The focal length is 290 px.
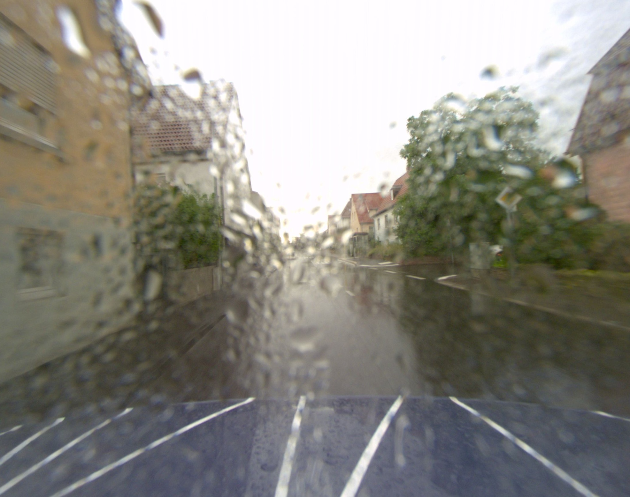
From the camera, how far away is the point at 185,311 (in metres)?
7.72

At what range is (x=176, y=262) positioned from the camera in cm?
754

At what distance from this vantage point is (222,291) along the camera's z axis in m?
11.3

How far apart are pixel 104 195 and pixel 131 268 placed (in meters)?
1.45

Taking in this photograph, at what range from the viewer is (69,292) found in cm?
403

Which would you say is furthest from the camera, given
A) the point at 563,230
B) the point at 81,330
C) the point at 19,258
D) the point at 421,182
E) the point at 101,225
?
the point at 421,182

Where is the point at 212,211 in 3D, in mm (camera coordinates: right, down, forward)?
(-3894, -1395, 10844)

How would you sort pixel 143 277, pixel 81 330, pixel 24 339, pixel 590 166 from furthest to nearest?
pixel 590 166
pixel 143 277
pixel 81 330
pixel 24 339

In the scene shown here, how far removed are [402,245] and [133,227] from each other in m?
19.8

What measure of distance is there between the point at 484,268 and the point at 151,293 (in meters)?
10.7

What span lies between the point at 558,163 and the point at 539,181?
26.3ft

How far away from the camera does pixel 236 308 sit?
8.22 m

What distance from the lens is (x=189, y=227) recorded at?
807cm

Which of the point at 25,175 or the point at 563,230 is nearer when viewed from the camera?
the point at 25,175

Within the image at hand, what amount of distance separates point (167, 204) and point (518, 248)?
10018 mm

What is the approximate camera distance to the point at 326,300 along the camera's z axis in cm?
905

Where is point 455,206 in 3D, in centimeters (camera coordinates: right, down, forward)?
(879, -265, 1872)

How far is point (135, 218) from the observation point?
22.5ft

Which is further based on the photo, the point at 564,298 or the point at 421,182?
the point at 421,182

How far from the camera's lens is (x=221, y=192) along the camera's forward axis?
38.5 feet

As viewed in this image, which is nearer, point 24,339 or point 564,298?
point 24,339

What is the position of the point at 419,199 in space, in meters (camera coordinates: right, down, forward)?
(7.20, -3.42, 20.61)

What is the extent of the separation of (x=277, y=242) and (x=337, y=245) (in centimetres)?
1971
